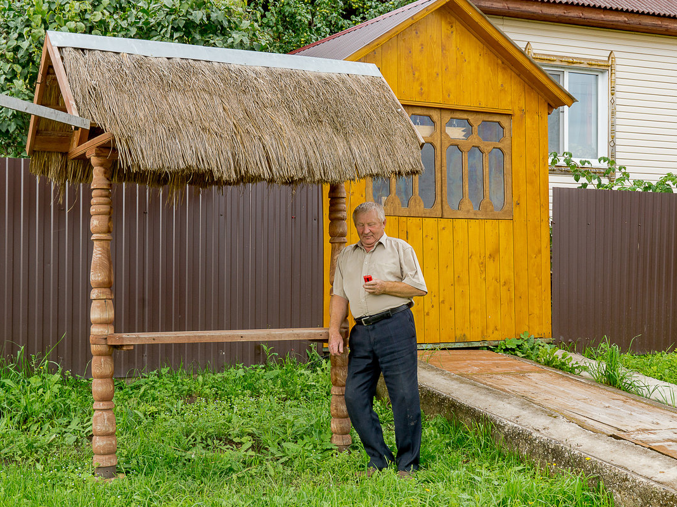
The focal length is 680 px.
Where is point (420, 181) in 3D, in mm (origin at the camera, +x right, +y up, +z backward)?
(951, 830, -7834)

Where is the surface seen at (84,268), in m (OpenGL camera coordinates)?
(-2.53, -0.15, -6.76)

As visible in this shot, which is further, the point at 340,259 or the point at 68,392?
the point at 68,392

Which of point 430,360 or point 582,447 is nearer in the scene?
point 582,447

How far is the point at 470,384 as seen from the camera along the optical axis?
6117 mm

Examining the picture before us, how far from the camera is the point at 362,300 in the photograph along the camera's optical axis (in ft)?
15.6

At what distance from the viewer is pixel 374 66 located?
5.57 meters

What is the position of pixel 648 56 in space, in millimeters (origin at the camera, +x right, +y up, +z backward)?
(5792, 3692, -12595)

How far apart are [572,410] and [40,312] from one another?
495 cm

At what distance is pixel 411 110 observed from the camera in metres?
7.87

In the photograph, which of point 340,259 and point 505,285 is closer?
point 340,259

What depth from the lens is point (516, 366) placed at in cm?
716

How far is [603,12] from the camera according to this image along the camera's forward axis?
39.1ft

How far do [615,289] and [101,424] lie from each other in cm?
697

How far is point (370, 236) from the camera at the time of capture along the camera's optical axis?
4764 mm

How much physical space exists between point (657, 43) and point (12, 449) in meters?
12.6

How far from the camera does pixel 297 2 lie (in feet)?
41.6

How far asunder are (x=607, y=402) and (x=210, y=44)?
648 centimetres

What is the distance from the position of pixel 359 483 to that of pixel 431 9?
5461mm

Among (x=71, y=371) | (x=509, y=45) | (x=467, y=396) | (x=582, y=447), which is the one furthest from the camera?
(x=509, y=45)

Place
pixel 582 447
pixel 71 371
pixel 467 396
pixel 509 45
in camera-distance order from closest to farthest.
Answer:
1. pixel 582 447
2. pixel 467 396
3. pixel 71 371
4. pixel 509 45

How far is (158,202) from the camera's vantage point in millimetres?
7102

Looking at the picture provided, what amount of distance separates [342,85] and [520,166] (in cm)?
375
